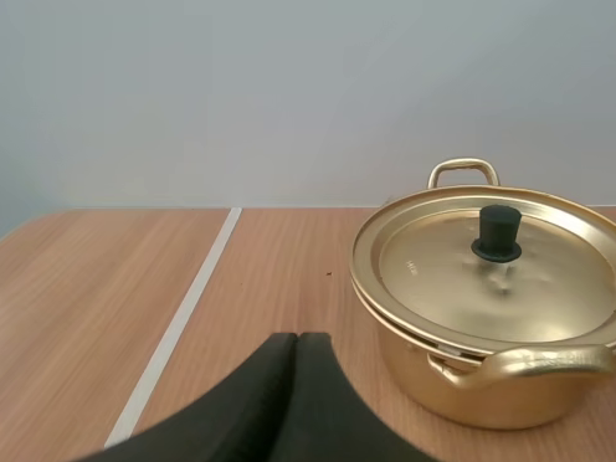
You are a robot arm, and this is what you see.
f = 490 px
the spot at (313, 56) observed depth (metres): 0.416
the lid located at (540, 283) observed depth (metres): 0.240
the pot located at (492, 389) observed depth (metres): 0.219
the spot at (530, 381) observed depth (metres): 0.208
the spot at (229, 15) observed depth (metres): 0.408
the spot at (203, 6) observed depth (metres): 0.407
